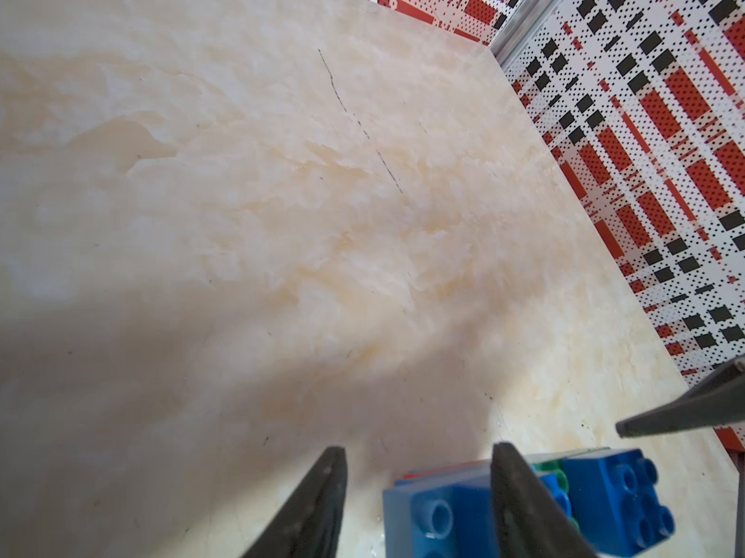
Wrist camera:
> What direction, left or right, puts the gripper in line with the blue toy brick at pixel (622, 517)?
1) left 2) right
2)
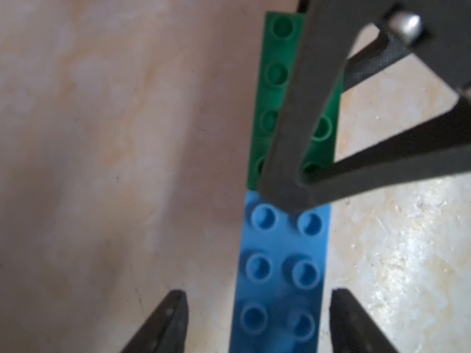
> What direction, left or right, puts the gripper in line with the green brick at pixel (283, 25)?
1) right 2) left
1)
